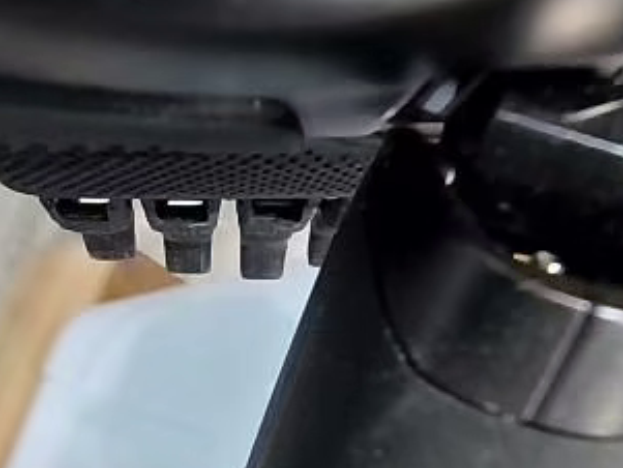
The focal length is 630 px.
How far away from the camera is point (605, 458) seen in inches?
2.57

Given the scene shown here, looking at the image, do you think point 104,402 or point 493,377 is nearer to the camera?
point 493,377

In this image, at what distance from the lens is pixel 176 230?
5.24 inches

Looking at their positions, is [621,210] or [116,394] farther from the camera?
[116,394]

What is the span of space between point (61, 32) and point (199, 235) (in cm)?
8.3

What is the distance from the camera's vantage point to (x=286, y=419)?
0.248 feet

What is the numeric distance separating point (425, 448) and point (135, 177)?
0.06 metres

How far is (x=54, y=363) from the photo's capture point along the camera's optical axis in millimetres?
474

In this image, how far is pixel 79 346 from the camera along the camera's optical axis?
0.46m

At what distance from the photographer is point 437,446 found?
0.07 m

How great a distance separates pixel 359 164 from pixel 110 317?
1.309 ft

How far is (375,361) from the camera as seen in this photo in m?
0.07

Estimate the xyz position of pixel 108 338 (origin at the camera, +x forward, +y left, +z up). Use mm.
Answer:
(437, 146, -76)

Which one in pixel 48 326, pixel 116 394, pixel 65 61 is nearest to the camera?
pixel 65 61

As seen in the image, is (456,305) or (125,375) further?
(125,375)

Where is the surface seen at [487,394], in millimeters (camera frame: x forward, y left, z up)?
(63, -17, -16)

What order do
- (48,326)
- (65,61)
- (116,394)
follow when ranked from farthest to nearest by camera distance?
(48,326)
(116,394)
(65,61)

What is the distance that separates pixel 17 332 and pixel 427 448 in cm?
55.7

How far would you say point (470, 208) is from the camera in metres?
0.06

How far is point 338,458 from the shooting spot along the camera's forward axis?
0.227ft

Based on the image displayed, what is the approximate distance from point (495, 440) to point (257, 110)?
42 millimetres

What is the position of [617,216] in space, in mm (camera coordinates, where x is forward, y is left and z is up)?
(67, -30, 1)
